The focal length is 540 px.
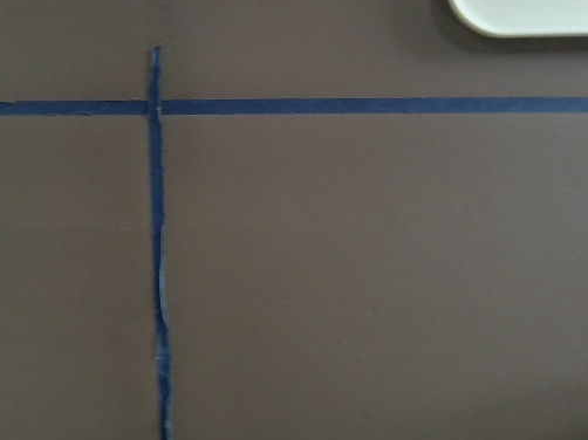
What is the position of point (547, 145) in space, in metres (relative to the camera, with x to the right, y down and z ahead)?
(0.159, -0.047, 0.348)

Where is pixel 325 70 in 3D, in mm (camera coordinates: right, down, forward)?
(20, -96, 350)

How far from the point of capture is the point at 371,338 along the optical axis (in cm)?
36.1

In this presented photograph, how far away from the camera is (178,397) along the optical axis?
14.57 inches

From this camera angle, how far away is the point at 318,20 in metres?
0.348

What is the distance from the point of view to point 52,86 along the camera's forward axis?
0.359 metres

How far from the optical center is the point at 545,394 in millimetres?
358

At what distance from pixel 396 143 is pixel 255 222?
0.343ft

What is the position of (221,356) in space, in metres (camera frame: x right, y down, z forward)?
(-0.049, 0.092, 0.367)

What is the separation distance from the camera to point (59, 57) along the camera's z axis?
357mm

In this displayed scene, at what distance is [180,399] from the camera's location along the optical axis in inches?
14.57

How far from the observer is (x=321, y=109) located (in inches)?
13.89

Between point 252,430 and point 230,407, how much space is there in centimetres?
2.1

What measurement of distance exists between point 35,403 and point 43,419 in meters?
0.013

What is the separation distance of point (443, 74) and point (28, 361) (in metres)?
0.339

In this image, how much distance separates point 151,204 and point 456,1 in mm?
231

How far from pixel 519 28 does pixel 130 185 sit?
26.6 cm

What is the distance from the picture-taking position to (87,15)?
355mm
